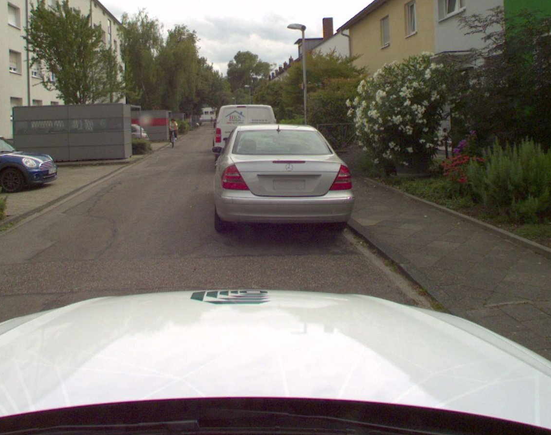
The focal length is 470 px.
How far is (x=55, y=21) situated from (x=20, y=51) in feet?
27.0

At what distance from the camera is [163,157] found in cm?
1955

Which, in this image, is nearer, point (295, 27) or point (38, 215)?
point (38, 215)

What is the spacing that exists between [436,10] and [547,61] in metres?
7.45

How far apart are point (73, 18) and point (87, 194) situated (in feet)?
46.0

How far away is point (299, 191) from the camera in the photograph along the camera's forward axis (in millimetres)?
5655

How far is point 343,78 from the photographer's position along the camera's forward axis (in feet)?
56.6

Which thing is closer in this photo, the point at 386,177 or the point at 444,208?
the point at 444,208

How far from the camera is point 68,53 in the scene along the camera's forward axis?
20523mm

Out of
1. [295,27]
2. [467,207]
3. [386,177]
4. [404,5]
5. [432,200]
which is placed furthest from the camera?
[404,5]

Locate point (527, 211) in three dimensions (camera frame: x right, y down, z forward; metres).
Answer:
(2.93, -0.13, 6.05)

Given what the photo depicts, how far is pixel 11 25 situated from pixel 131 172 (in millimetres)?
18453

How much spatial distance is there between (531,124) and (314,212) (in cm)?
434

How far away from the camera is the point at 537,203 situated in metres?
6.18

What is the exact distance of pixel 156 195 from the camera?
31.0ft

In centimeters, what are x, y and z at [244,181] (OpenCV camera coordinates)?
(-40, -43, 561)

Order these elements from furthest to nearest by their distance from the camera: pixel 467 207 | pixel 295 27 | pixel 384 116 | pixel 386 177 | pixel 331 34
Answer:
pixel 331 34, pixel 295 27, pixel 386 177, pixel 384 116, pixel 467 207

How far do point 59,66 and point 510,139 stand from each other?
822 inches

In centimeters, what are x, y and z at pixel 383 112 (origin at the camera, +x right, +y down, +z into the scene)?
(206, -202, 919)

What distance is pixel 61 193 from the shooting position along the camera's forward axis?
10.3 m

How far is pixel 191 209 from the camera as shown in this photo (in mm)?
8040

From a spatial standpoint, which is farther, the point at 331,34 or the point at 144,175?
the point at 331,34

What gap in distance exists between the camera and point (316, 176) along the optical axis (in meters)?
5.69
